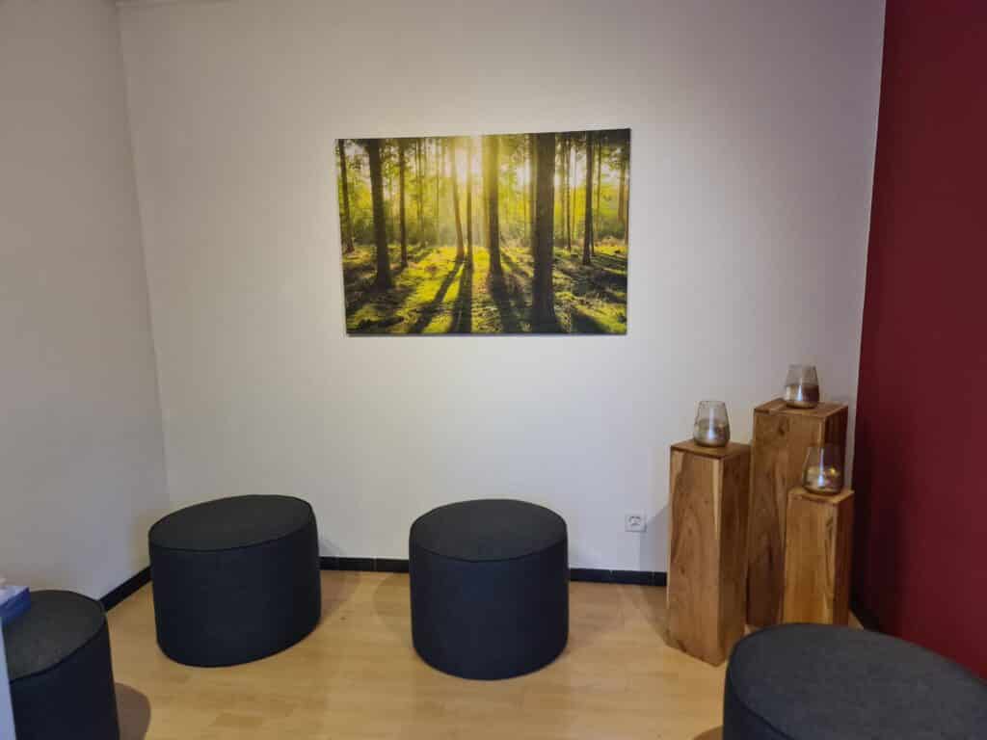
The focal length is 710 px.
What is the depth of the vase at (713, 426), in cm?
257.7
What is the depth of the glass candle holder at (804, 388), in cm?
265.5
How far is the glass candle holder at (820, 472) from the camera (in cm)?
244.2
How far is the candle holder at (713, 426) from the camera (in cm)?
257.7
